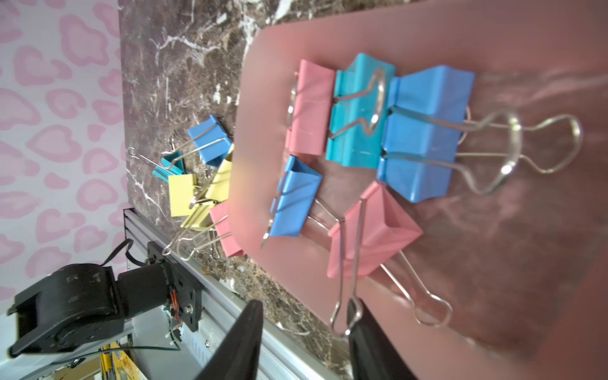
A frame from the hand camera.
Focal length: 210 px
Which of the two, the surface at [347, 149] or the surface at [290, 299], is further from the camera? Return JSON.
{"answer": "surface at [290, 299]"}

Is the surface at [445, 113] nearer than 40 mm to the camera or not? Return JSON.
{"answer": false}

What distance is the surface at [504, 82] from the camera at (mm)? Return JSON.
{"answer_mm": 91}

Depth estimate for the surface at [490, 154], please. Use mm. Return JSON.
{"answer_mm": 95}

